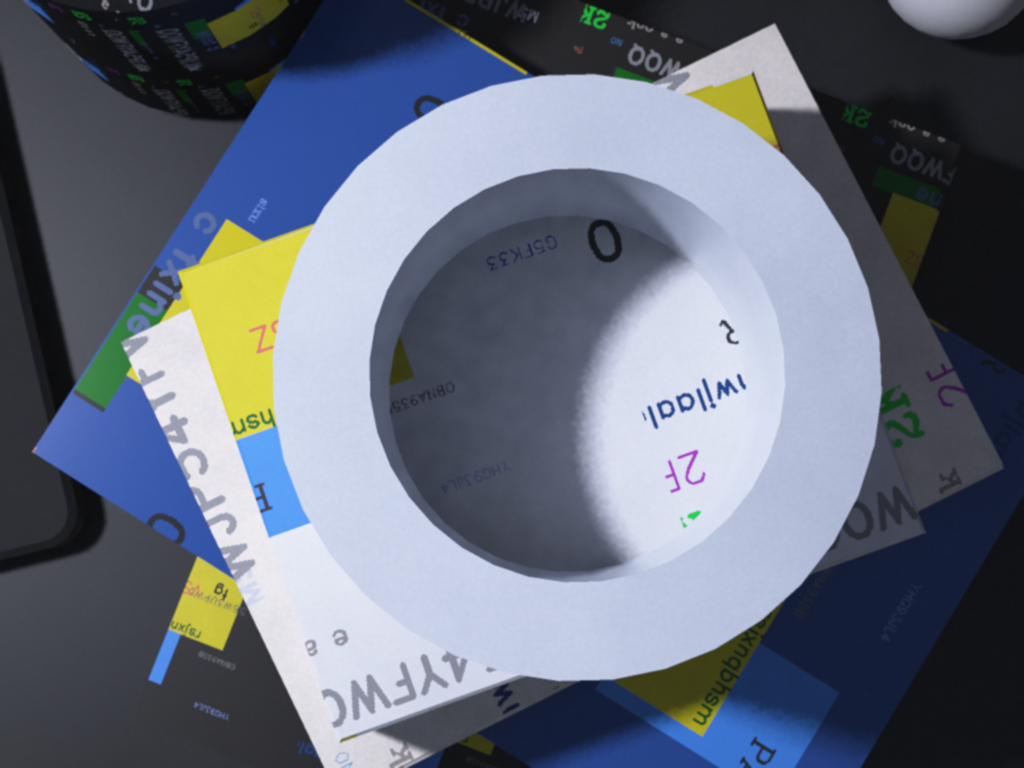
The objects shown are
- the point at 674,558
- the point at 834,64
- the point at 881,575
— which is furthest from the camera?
the point at 834,64

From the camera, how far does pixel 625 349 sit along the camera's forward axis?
341 millimetres

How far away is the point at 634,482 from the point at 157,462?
0.121 metres

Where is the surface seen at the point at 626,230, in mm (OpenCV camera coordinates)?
(25, -33, 343)

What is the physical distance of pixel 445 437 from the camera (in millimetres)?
339

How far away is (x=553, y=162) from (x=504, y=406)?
6.5 cm

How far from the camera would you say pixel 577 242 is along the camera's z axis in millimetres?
343

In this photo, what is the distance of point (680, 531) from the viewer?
0.338 metres

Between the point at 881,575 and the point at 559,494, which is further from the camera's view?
the point at 881,575

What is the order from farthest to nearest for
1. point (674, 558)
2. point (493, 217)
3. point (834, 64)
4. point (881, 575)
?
point (834, 64), point (881, 575), point (493, 217), point (674, 558)

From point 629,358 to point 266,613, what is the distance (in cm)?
10.4

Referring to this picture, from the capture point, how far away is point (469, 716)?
0.367 m

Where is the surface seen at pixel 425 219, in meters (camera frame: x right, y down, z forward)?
(-0.016, -0.030, 0.294)

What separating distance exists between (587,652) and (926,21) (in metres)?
0.214

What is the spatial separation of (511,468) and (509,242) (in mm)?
48

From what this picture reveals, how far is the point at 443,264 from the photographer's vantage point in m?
0.341

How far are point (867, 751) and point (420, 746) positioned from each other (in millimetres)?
106

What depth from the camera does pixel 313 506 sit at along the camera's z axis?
29.0 cm

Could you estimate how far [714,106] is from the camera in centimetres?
34.5

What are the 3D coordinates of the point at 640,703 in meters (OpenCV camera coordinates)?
(0.031, 0.076, 0.381)

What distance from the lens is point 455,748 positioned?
15.63 inches

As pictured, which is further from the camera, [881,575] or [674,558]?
[881,575]

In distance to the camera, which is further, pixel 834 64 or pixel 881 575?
pixel 834 64
